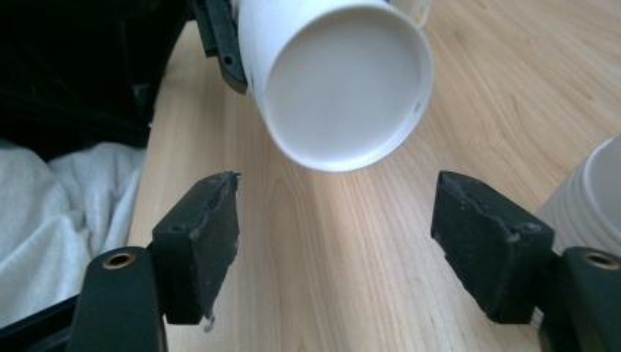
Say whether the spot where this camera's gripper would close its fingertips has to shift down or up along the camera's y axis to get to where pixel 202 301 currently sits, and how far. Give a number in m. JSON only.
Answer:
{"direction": "down", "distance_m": 0.021}

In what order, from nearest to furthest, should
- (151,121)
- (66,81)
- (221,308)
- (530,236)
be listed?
(530,236) → (221,308) → (66,81) → (151,121)

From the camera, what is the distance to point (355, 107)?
4.62 inches

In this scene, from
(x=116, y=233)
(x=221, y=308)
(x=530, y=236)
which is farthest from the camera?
(x=116, y=233)

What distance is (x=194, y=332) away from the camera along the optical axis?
20.6cm

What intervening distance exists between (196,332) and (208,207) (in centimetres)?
16.8

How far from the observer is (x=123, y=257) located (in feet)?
0.21

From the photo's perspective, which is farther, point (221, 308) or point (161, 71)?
point (161, 71)

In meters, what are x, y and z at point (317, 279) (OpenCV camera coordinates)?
(0.005, 0.070, 0.216)

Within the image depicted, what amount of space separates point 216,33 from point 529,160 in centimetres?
24.6

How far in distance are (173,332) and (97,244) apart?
0.312 feet

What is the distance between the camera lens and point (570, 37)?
332 mm

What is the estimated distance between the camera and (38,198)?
0.25 meters

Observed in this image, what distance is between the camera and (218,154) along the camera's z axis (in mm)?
297

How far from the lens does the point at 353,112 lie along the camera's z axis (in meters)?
0.12

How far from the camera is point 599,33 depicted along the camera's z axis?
13.01 inches

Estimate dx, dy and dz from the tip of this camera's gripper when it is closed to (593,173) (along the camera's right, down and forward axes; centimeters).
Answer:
(10.5, -0.7, 1.4)

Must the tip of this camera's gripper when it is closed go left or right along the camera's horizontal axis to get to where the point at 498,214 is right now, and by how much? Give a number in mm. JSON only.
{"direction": "right", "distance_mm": 33}

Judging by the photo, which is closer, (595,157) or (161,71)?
(595,157)

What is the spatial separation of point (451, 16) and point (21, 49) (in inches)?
17.46

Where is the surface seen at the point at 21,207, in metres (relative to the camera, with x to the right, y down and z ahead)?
(-0.208, 0.023, 0.228)

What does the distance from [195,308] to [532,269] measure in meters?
0.07

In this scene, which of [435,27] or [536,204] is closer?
[536,204]

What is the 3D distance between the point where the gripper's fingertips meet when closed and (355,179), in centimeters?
15.1

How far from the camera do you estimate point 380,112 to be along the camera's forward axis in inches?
4.73

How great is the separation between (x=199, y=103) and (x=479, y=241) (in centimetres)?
32.8

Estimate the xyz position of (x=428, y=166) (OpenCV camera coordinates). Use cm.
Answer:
(9.6, -0.7, 25.9)
